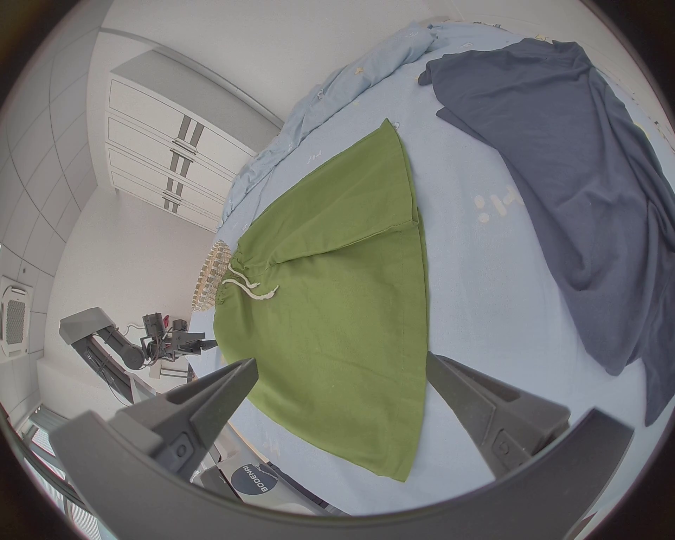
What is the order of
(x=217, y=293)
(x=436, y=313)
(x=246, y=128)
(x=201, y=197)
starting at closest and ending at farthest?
1. (x=436, y=313)
2. (x=217, y=293)
3. (x=246, y=128)
4. (x=201, y=197)

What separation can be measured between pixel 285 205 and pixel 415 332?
13.17 inches

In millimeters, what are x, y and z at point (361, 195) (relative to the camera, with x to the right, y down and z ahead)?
(31, -94, 220)

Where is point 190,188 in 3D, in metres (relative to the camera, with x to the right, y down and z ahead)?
(-1.494, -0.842, 1.456)

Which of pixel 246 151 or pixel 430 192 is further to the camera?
pixel 246 151

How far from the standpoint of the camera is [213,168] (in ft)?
4.180

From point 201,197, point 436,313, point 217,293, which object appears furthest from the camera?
point 201,197

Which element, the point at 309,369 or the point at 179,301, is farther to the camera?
the point at 179,301

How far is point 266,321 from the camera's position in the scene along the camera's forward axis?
308 mm

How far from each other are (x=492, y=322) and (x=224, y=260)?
2.127 ft

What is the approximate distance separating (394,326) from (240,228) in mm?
751

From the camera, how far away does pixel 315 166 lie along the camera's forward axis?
0.411 metres

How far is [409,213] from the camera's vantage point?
0.171 metres

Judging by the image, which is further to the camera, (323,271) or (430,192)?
(323,271)

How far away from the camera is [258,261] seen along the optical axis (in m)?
0.390

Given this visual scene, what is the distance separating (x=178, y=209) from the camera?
5.672 feet

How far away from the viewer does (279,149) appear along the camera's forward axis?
2.167 ft

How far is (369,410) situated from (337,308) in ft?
0.371

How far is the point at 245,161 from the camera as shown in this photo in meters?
1.254

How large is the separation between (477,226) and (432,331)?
105 mm

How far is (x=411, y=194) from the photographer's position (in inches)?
7.01

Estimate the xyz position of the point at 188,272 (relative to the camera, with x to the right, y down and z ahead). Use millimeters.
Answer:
(-2334, 24, 2387)

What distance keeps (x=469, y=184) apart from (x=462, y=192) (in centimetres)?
1.3
